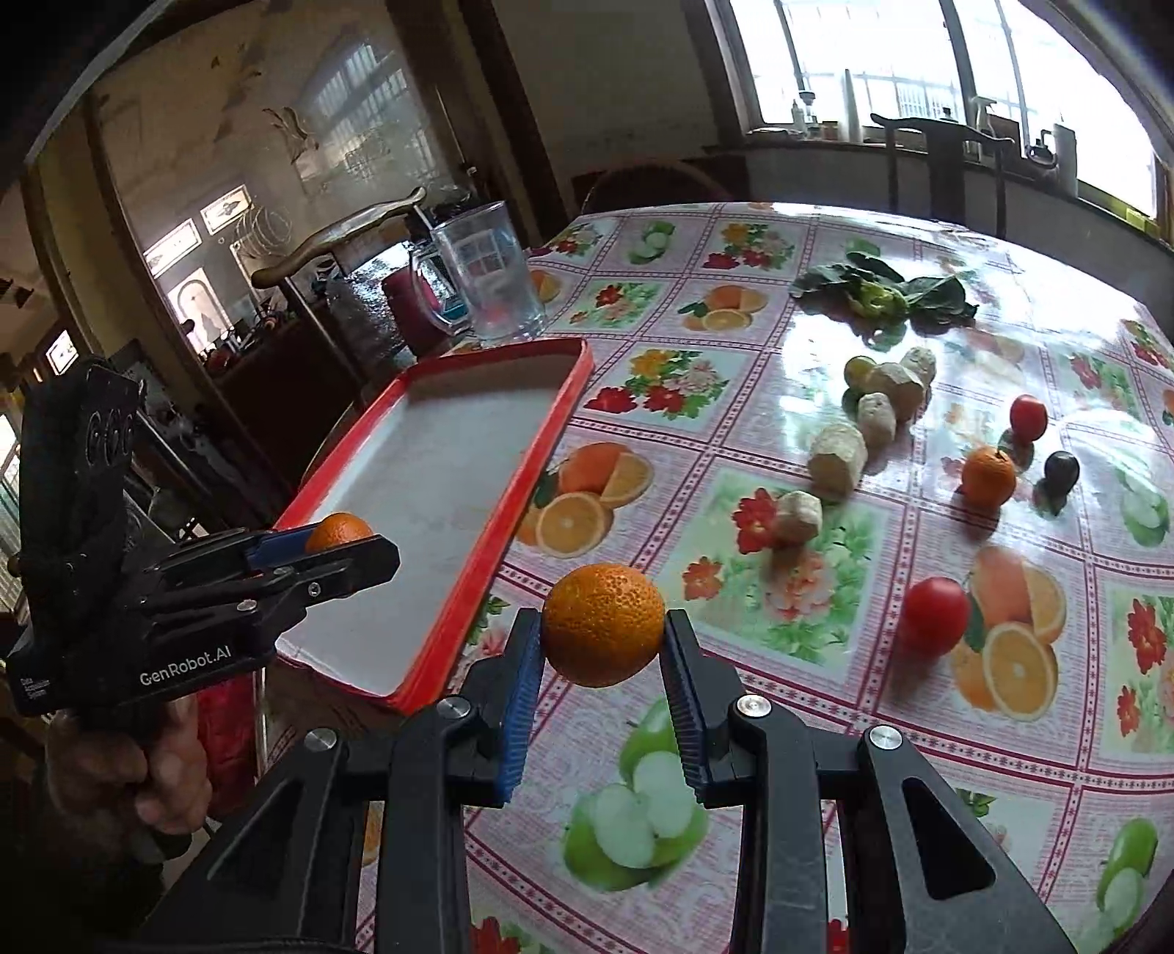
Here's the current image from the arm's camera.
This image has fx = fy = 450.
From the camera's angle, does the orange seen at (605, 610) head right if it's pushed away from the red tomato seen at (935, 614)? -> no
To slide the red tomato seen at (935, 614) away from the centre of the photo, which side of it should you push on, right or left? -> left
